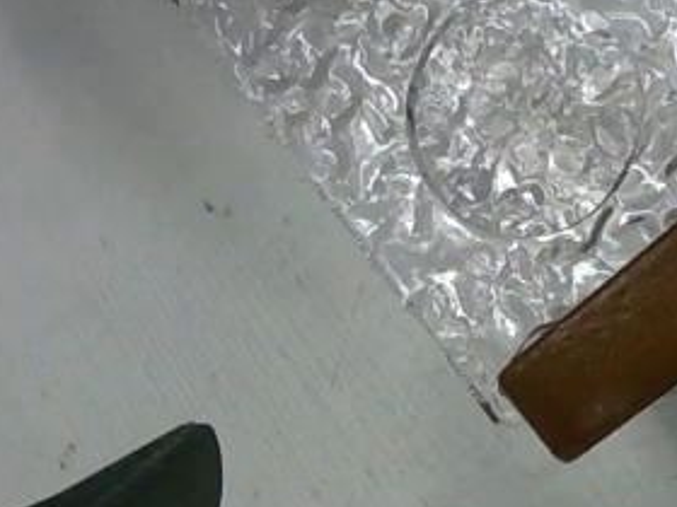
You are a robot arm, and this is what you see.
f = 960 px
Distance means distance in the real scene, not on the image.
The Euclidean distance from pixel (155, 105) to pixel (528, 269) measures 4.7 in.
Of pixel (155, 105) and pixel (417, 146), the one with the larger depth is pixel (155, 105).
Pixel (668, 160) is at a depth of 8.3 in.
The distance from pixel (351, 148) to pixel (417, 146) is 0.7 in.
Pixel (675, 418) lies at a distance from pixel (668, 160) of about 2.4 in.
From the viewpoint of this photo, pixel (426, 452) is 9.8 in away.
The depth offset of pixel (351, 148) relative to pixel (675, 418) is 1.5 in.
